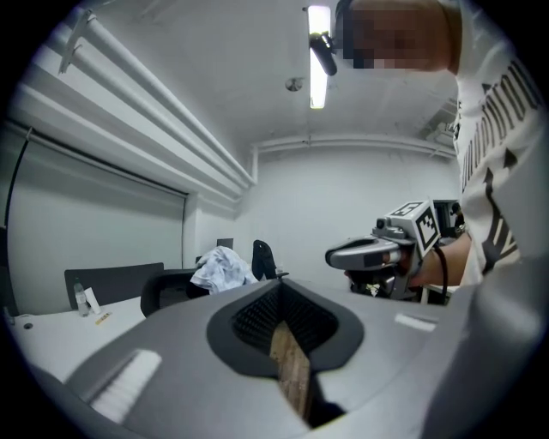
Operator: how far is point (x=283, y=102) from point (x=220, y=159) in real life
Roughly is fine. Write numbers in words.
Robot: one hundred thirty-three centimetres
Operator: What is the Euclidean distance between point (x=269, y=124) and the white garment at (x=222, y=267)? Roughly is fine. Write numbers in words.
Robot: two hundred fifty-two centimetres
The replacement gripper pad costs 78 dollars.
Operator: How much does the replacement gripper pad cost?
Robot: The replacement gripper pad costs 78 dollars.
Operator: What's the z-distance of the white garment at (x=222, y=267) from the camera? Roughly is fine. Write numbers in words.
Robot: twenty-eight centimetres
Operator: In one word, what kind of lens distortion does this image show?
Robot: Fisheye
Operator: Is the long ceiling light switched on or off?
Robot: The long ceiling light is switched on.
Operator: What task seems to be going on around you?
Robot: A person seems to be using a hand-held device with printed markers on it, perhaps to record a gripper demonstration.
